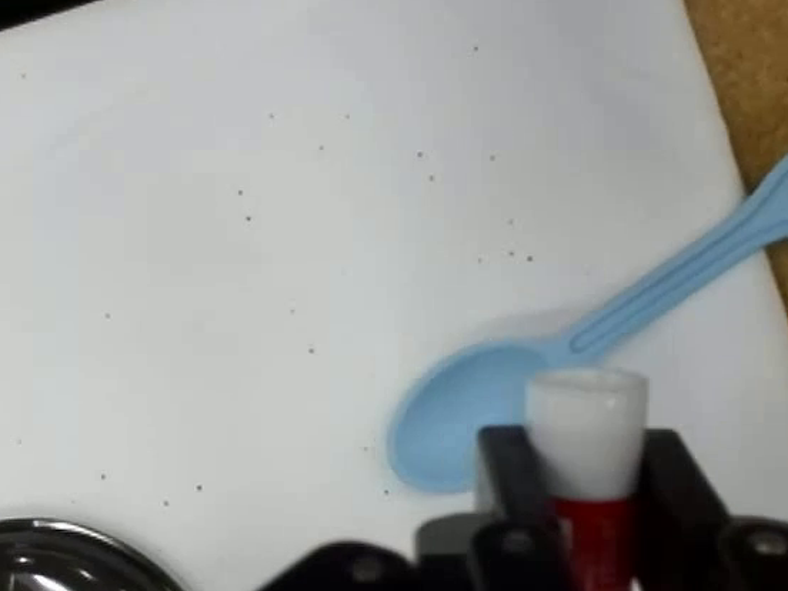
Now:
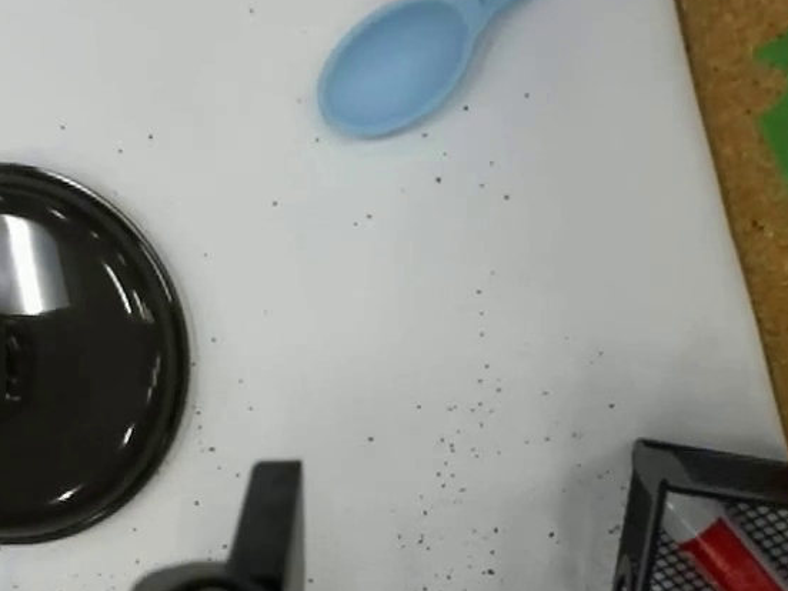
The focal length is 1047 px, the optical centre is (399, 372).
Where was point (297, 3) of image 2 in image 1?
[363, 342]
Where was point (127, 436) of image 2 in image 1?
out of view
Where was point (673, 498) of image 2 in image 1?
out of view
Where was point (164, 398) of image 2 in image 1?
out of view
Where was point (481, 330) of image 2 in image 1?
out of view
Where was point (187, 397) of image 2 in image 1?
out of view
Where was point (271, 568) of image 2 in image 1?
on the gripper
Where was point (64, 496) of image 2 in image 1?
out of view
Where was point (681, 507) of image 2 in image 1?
out of view
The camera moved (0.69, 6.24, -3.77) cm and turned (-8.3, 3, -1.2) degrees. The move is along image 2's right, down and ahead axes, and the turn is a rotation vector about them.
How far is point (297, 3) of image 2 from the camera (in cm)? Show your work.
In image 1: (363, 342)
Lens distortion: small
With the camera's turn undone = (363, 342) rotated by (8.3, -3, 1.2) degrees = (309, 187)
Disparity in y = 187 - 3 = 184 px
Pixels from centre = 187 - 372 = -185 px
Depth = (focal length * move down - pixels from centre * move ahead) / disparity = (1047 * 6.24 - (-185) * (-3.77)) / 184 = (6533.28 - 697.45) / 184 = 5835.83 / 184 = 31.7 cm
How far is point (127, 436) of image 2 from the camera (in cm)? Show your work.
In image 1: out of view, so can't triangulate
Depth by eye: about 33.2 cm
